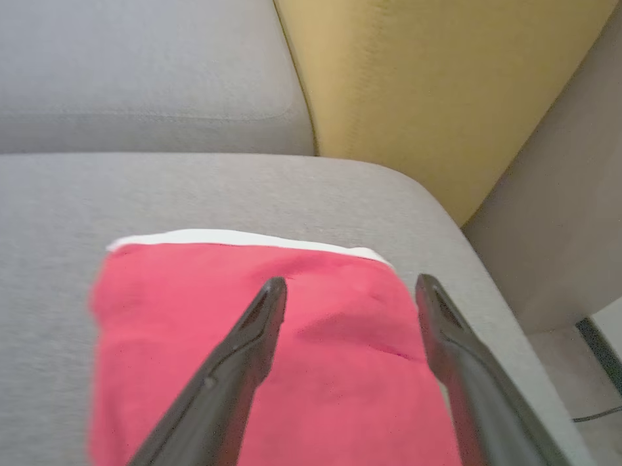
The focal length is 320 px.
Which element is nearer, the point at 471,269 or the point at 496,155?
the point at 471,269

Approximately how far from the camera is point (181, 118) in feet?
1.376

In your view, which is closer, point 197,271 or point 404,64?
point 197,271

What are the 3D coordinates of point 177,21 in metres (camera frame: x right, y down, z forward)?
(-0.216, -0.343, 0.570)

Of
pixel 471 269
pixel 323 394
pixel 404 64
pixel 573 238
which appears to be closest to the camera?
pixel 323 394

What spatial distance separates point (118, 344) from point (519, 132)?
20.74 inches

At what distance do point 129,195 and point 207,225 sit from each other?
0.233 ft

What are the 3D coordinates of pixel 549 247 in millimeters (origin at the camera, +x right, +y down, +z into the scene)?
(371, 22, 465)

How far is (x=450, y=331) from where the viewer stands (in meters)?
0.078

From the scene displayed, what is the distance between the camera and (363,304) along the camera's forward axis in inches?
6.53

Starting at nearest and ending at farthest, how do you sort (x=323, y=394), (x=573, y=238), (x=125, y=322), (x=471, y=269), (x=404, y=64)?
(x=323, y=394) → (x=125, y=322) → (x=471, y=269) → (x=404, y=64) → (x=573, y=238)

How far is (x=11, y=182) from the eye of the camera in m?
0.269

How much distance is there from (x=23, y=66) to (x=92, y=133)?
5.41 inches

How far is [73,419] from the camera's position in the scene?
0.503 feet

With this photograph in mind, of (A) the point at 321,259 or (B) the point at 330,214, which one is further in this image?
(B) the point at 330,214

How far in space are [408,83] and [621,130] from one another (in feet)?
0.896

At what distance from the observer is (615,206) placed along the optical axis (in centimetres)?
37.3

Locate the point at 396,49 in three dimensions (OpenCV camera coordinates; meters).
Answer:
(0.091, -0.196, 0.352)

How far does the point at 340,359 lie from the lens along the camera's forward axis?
153 millimetres

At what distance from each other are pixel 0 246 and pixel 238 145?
0.273m

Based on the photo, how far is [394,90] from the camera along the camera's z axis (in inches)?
15.01

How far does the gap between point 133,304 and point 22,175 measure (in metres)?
0.190

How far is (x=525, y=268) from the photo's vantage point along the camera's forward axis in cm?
50.9
